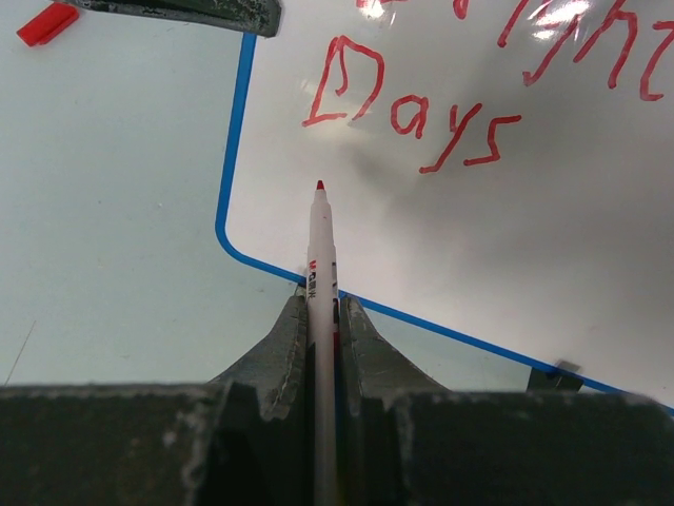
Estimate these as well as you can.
(1) Can you tell how far the point at (x=97, y=362) is from the camera?
A. 25 cm B. 48 cm C. 91 cm
Solution: A
(2) Work out how far the point at (x=470, y=258) is from the camera's viewpoint.
A. 22 cm B. 11 cm C. 47 cm D. 5 cm
Solution: A
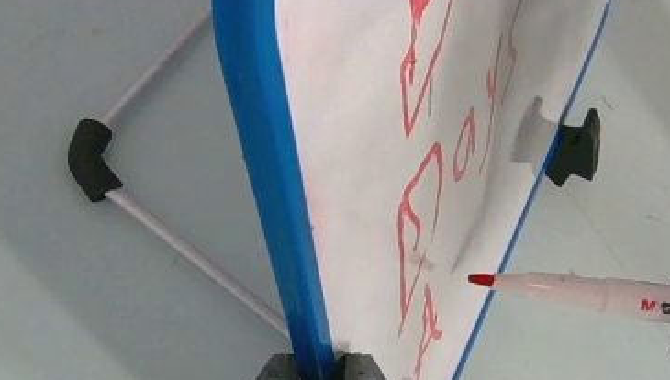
(3) Can you tell how far the point at (x=0, y=235) is from the camera?
A. 52 cm B. 23 cm C. 35 cm D. 78 cm
Solution: B
(4) Work out how far the point at (x=360, y=175) is from the camera's viewpoint.
A. 23 cm B. 14 cm C. 39 cm
Solution: B
